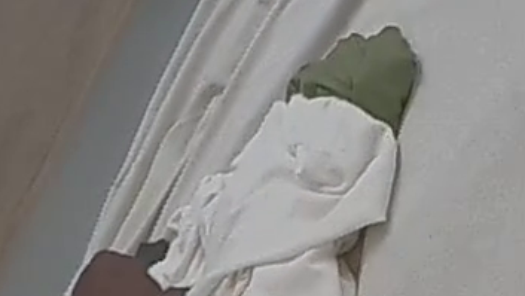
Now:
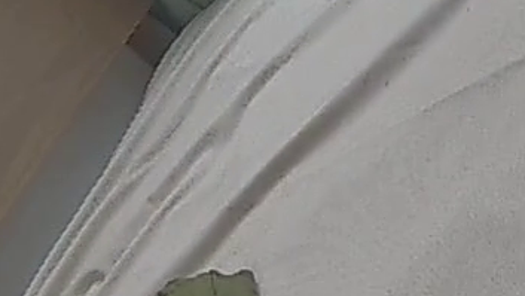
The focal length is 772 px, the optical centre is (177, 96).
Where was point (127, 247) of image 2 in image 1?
[244, 53]
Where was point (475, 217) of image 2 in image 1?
out of view
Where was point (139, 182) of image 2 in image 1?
out of view
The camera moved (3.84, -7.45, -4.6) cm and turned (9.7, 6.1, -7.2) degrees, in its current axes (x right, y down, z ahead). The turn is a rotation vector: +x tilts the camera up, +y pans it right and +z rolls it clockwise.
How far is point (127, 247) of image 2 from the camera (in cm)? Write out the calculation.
Same point in image 1: (244, 53)
Lens distortion: small
Corrected for the turn = (244, 53) rotated by (-9.7, -6.1, 7.2) degrees = (158, 187)
Disparity in y = 187 - 247 = -60 px
Pixels from centre = 187 - 96 = 91 px
Depth = (focal length * move down - pixels from centre * move ahead) / disparity = (772 * (-7.45) - 91 * (-4.6)) / (-60) = (-5751.4 - (-418.6)) / (-60) = -5332.8 / (-60) = 88.9 cm
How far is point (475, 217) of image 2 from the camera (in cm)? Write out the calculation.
Same point in image 1: out of view, so can't triangulate
Depth: about 41.6 cm
